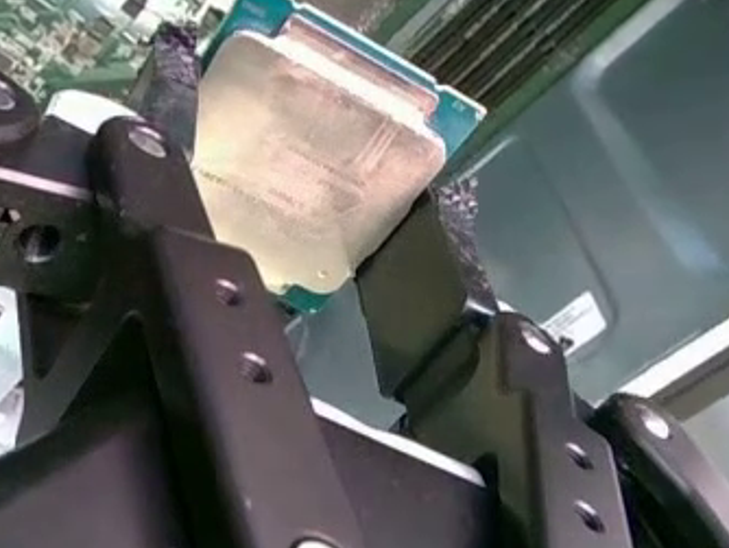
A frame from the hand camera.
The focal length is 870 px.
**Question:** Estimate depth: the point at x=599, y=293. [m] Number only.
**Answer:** 0.258

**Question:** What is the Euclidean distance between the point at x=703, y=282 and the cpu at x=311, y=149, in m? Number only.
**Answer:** 0.129

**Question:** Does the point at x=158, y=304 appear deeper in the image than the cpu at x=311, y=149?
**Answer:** no

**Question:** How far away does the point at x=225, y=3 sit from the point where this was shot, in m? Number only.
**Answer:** 0.293

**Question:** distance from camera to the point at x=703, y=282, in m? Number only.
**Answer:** 0.230

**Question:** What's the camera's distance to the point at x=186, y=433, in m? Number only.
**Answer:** 0.071

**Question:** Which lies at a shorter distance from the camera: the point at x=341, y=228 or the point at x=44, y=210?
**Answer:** point at x=44, y=210

